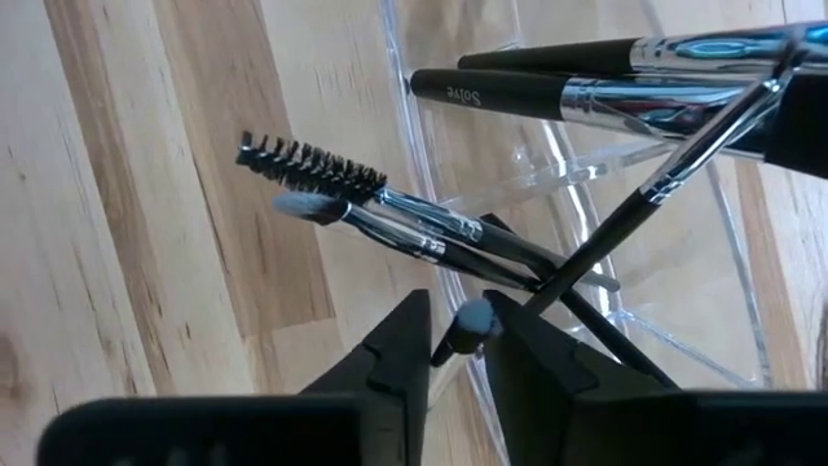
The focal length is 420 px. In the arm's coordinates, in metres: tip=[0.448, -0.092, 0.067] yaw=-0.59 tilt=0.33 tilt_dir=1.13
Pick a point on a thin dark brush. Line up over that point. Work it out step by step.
Thin dark brush: pixel (475, 319)
Spot straight below the gripper: (455, 273)
Error right in the picture ≈ 0.002 m
Error up in the picture ≈ 0.000 m
Picture right, in the arm's axes = (cos(yaw), sin(yaw)) = (cos(-0.59), sin(-0.59)) = (0.831, -0.556)
Picture up, in the arm's axes = (-sin(yaw), cos(yaw)) = (0.556, 0.831)
Move = error right * picture right + error up * picture up = 0.002 * (0.831, -0.556) + 0.000 * (0.556, 0.831) = (0.002, -0.001) m
New position = tip + move = (0.448, -0.092) + (0.002, -0.001) = (0.450, -0.093) m
Length of the move = sqrt(0.002^2 + (-0.001)^2) = 0.002 m
Already lined up (within 0.02 m)? 0.002 < 0.02, so yes
